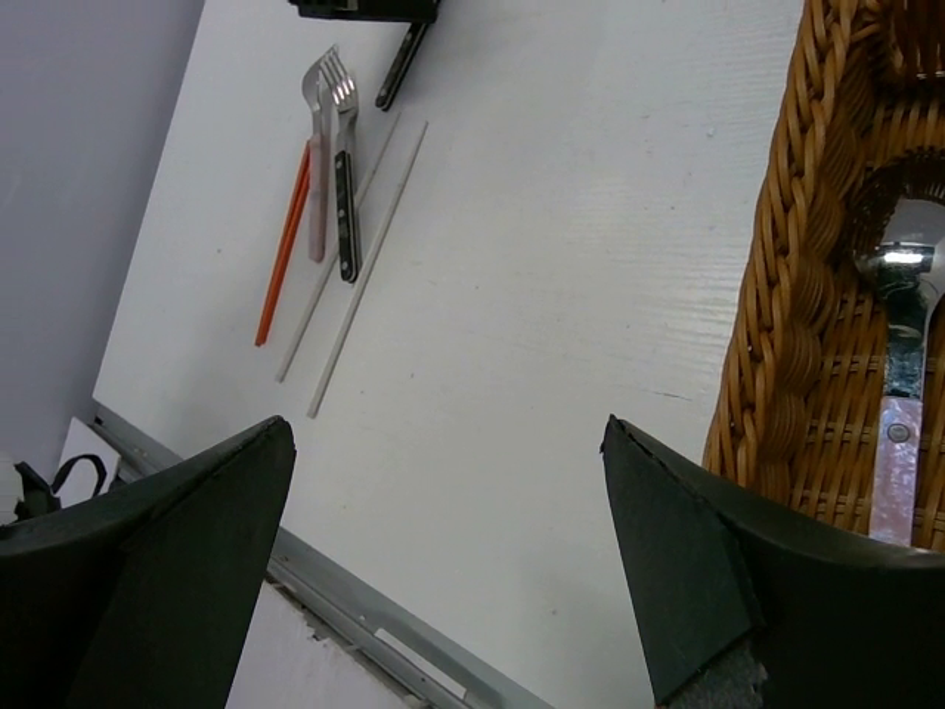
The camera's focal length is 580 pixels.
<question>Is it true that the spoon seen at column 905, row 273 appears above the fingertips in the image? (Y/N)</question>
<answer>Y</answer>
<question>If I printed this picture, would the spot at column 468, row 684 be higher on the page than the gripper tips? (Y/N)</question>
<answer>N</answer>
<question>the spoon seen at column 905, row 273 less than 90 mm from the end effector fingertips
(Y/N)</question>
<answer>N</answer>
